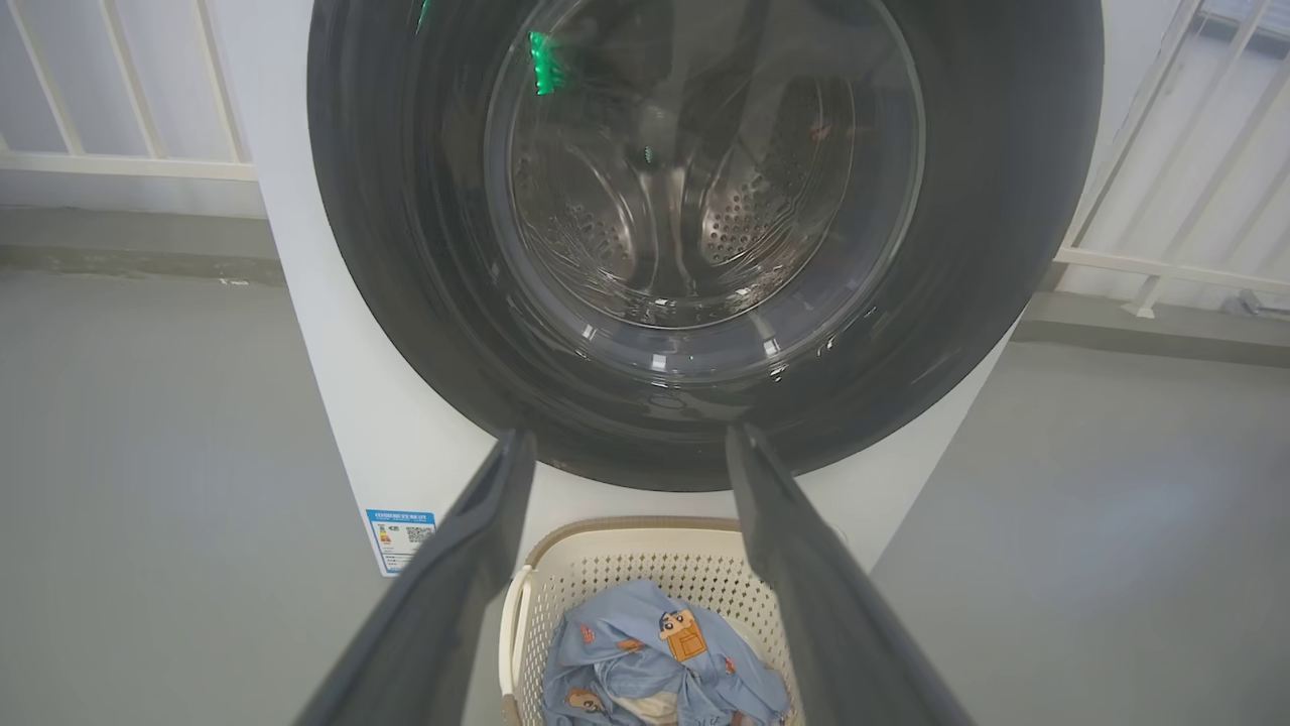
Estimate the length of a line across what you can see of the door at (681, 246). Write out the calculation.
Actual span ≈ 46.3 cm
Edges: (339, 246), (1057, 246)
Span in the image = 1057 − 339 = 718 px
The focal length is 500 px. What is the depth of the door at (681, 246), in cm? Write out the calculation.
Depth = focal length × actual span ÷ span in the image = 500 × 46.3 ÷ 718 = 32.2 cm
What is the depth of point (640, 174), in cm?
37.6
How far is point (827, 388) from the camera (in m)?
0.390
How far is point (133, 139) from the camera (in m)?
0.889
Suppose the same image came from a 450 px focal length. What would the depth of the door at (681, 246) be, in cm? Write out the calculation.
Depth = focal length × actual span ÷ span in the image = 450 × 46.3 ÷ 718 = 29.0 cm
